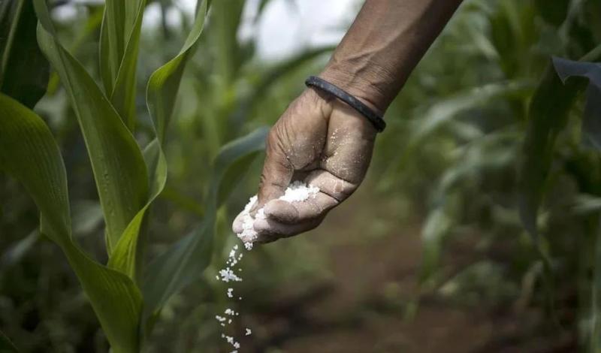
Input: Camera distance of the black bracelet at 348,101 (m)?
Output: 0.868 meters
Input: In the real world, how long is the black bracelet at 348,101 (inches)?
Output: 2.7 inches
